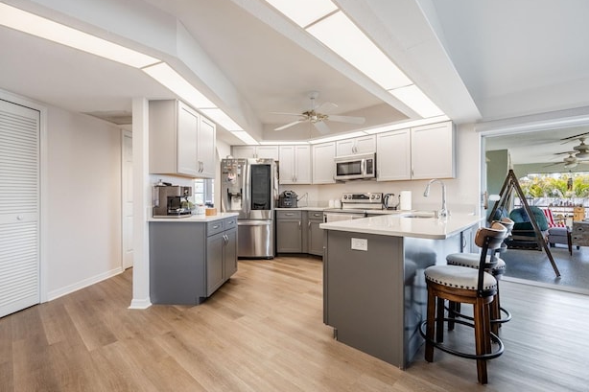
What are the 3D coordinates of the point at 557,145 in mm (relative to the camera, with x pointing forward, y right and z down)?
(3429, 3484, -670)

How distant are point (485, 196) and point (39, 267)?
5.71m

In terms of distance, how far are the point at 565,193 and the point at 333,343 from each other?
366 centimetres

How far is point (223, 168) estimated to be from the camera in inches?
191

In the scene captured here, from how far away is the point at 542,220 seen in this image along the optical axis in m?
3.55

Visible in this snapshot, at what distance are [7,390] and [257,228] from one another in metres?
3.42

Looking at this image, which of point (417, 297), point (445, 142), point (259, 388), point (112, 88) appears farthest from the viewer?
point (445, 142)

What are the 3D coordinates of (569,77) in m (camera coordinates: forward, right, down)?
(3.02, 3.19, -1.38)

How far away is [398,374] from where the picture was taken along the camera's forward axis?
1670 mm

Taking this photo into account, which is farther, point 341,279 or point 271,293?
point 271,293

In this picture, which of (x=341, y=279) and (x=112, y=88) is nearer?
(x=341, y=279)

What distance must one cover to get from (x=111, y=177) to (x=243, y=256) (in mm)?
2384

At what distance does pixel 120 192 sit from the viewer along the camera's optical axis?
4092 mm

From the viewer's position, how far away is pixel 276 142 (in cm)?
532

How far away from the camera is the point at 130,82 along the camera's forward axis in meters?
2.50

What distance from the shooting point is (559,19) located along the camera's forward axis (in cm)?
216

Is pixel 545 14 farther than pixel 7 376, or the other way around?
pixel 545 14

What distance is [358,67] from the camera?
7.41 ft

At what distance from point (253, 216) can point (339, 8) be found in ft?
12.2

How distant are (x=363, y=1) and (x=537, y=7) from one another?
1.64 meters

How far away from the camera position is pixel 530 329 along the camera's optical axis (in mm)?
2218

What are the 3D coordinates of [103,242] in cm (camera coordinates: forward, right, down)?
(377, -269, 66)

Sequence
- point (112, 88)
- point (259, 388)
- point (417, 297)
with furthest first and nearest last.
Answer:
point (112, 88), point (417, 297), point (259, 388)
